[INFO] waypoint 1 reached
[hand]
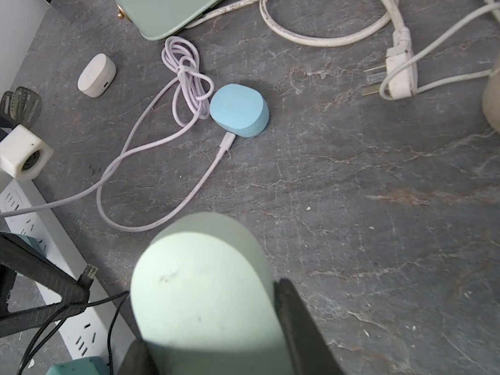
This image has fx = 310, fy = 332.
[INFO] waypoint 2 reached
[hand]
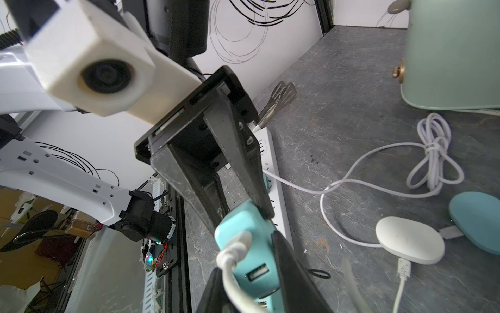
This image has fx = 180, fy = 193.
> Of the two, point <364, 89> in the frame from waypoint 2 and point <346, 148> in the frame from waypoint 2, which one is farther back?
point <364, 89> in the frame from waypoint 2
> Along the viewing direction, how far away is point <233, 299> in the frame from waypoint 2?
6.4 centimetres
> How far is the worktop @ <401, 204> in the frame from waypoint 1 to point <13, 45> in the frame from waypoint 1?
79.6 centimetres
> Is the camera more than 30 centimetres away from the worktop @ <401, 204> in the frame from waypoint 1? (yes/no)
no
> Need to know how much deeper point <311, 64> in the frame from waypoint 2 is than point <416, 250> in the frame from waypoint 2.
41.0 centimetres
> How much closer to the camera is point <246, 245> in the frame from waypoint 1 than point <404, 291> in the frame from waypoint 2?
12.4 centimetres
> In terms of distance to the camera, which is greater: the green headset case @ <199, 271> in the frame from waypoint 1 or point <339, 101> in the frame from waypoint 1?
point <339, 101> in the frame from waypoint 1
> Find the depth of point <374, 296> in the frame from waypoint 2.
21.8 centimetres
